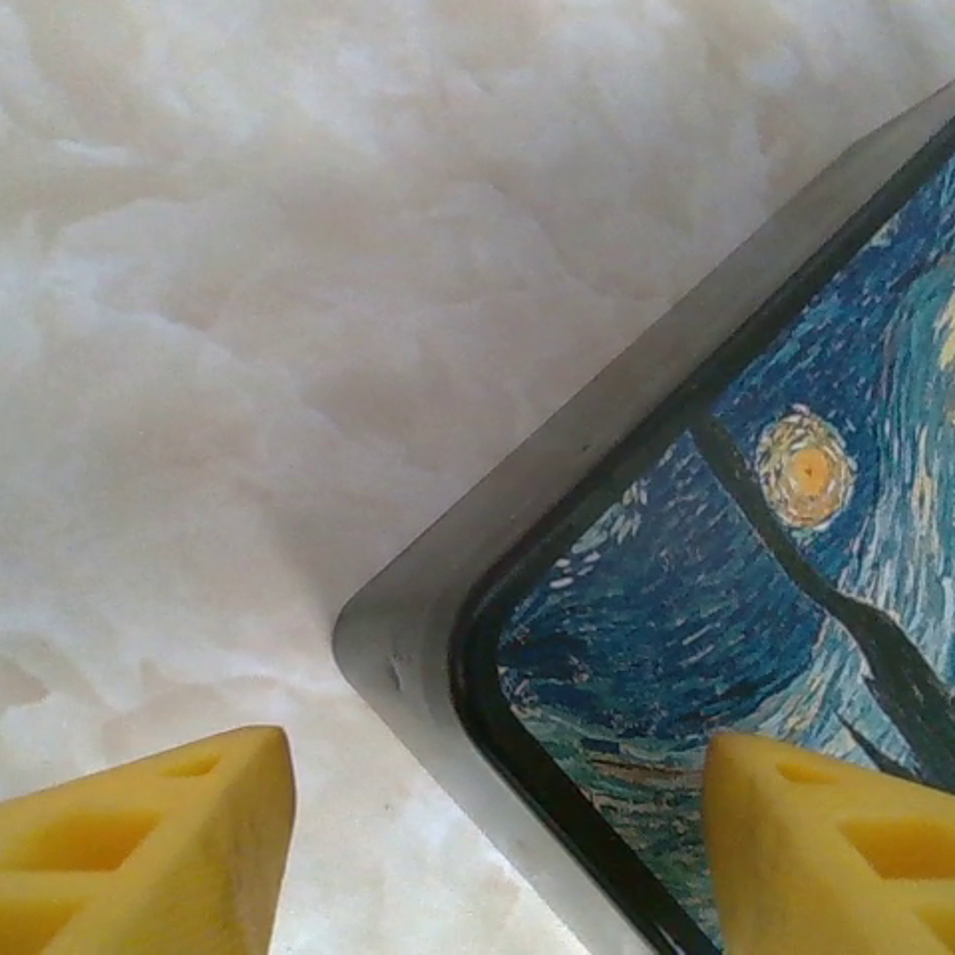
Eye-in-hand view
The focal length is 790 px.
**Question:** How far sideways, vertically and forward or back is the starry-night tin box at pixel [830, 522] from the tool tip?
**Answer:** 4.7 centimeters right, 1.8 centimeters up and 2.9 centimeters forward

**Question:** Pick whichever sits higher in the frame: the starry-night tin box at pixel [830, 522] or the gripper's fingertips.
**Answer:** the starry-night tin box at pixel [830, 522]

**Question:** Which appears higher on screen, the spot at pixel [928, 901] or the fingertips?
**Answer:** the fingertips

